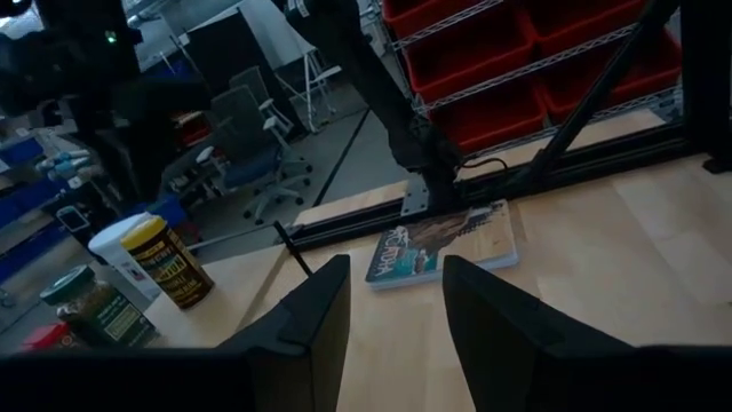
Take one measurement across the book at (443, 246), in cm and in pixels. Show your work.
Actual size ≈ 21.4 cm
Edge pixels: (372, 261), (511, 232)
Apparent size = √((511 − 372)² + (261 − 232)²) = 142 px
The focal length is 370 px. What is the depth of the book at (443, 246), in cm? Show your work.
Distance = focal length × actual size / apparent size = 370 × 21.4 / 142 = 55.8 cm
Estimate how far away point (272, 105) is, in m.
3.360
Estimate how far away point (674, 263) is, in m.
0.378
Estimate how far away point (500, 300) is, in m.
0.076
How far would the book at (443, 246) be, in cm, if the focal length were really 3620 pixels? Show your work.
Distance = focal length × actual size / apparent size = 3620 × 21.4 / 142 = 545.5 cm
